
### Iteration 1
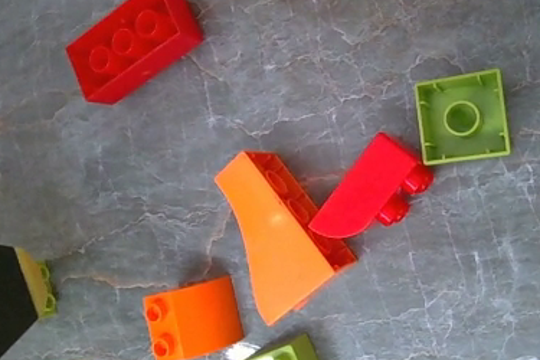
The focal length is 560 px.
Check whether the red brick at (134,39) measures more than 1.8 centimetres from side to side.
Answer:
yes
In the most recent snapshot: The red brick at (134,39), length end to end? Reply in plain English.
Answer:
Physically, the red brick at (134,39) is about 6.8 centimetres in length.

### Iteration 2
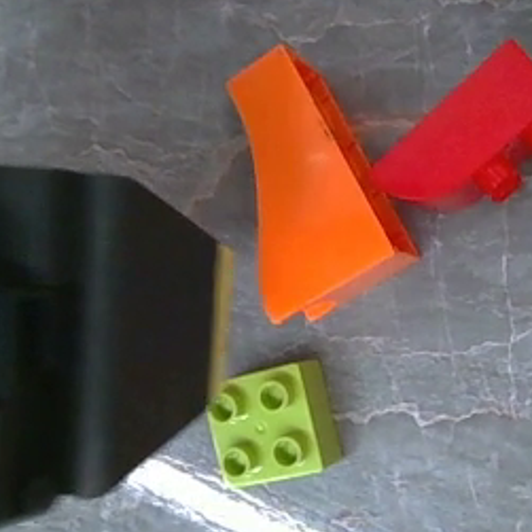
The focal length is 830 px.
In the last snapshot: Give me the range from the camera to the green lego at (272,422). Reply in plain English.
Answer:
Along the camera's viewing axis, the green lego at (272,422) is 23.6 centimetres out.
